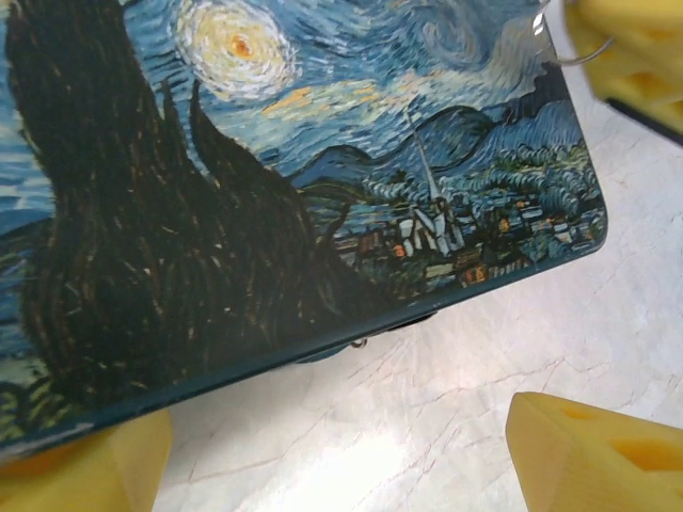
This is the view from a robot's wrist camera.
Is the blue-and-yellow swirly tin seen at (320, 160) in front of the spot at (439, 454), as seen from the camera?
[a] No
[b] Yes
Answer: b
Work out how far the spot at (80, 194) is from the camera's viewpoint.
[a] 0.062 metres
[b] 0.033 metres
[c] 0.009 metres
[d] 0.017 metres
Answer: a
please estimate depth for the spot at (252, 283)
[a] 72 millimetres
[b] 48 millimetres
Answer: a
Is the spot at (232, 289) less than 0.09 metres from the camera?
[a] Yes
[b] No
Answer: a
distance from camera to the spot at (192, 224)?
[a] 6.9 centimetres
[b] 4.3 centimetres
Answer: a
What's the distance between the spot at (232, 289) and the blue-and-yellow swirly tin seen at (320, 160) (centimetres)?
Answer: 3.2 centimetres
